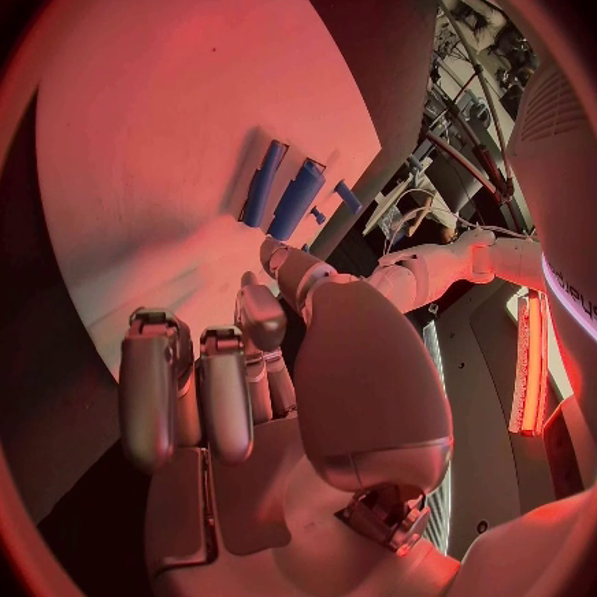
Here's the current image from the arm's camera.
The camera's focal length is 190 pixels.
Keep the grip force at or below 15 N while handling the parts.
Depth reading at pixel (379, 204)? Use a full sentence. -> Seen from the camera, pixel (379, 204) lies at a depth of 140.8 cm.
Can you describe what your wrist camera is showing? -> Under reddish light, my robotic hand is in front of a pale rounded surface with several blue objects on it, with another robotic arm, cables and equipment off to the right.
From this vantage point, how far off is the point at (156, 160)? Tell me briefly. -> The point at (156, 160) is at a depth of 6.1 cm.
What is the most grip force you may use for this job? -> The grip force may be at most 15 N.
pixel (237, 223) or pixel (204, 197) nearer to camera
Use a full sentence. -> Of pixel (237, 223) and pixel (204, 197), the camera is closer to pixel (204, 197).
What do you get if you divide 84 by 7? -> 12
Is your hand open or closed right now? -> Open, fingers partly bent
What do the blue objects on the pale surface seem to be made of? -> They look like they are made of plastic.
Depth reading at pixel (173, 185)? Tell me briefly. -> Measured from the camera, pixel (173, 185) is 7.8 cm away.
